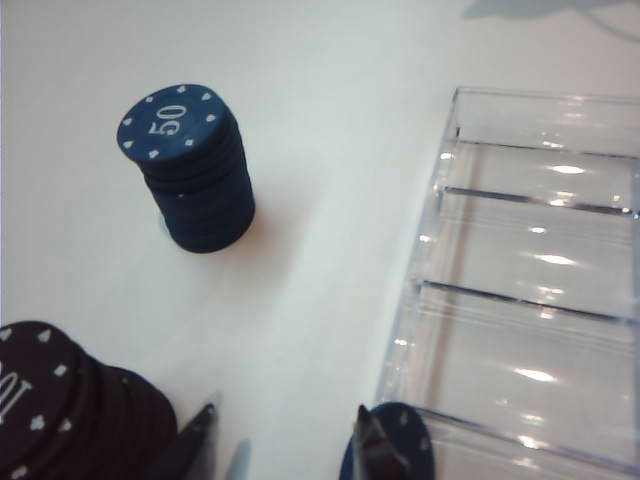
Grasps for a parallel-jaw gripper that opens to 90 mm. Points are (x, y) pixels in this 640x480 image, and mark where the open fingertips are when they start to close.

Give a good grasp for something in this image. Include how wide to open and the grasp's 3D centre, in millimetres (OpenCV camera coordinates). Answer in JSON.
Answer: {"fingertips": [[133, 218], [273, 143]], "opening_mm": 62, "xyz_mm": [-49, -25, 182]}

